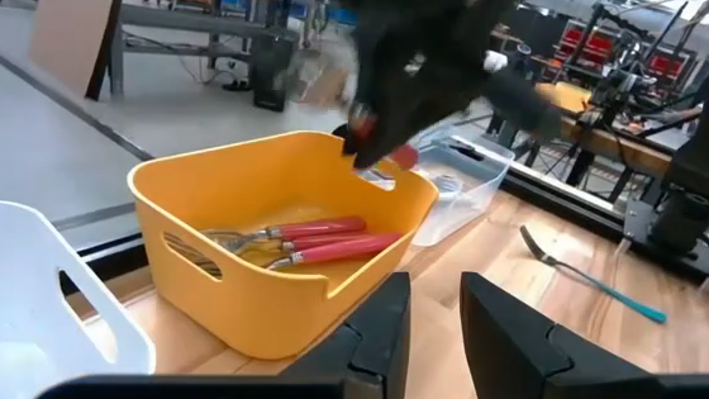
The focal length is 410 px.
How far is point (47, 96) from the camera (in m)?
2.46
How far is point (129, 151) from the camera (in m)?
2.18
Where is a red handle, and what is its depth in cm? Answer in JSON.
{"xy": [350, 223], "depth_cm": 37.8}
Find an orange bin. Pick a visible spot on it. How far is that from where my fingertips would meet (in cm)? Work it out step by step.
Where the fingertips would meet: pixel (439, 291), depth ~ 11.0 cm
Orange bin: pixel (242, 186), depth ~ 32.9 cm
Forward = object depth - fingertip depth = 32.9 - 11.0 = 21.9 cm
Right of the fingertips ~ -13.8 cm
Down from the fingertips ~ -4.6 cm
Straight-line distance = sqrt(forward**2 + right**2 + down**2) = sqrt(21.9**2 + (-13.8)**2 + (-4.6)**2) = 26.3 cm
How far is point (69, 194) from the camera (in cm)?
171.8
